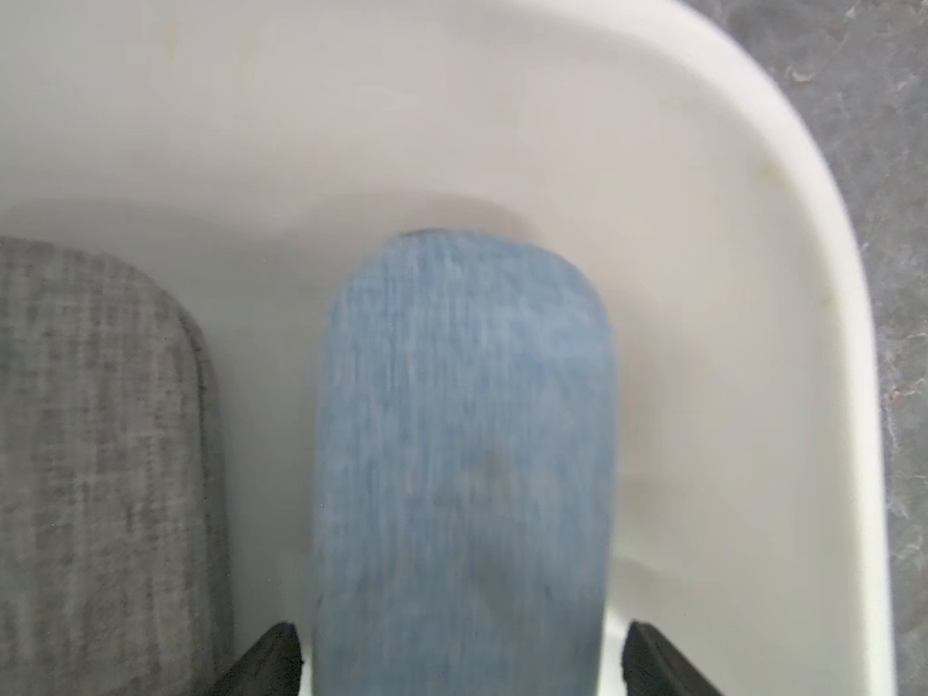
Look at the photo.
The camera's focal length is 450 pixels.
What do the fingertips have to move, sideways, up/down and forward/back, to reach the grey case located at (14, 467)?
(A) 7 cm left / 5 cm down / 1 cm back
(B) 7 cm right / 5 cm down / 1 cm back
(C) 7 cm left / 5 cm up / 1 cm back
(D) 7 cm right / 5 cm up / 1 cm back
(C)
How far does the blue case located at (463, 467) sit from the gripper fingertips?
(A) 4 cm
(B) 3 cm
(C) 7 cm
(A)
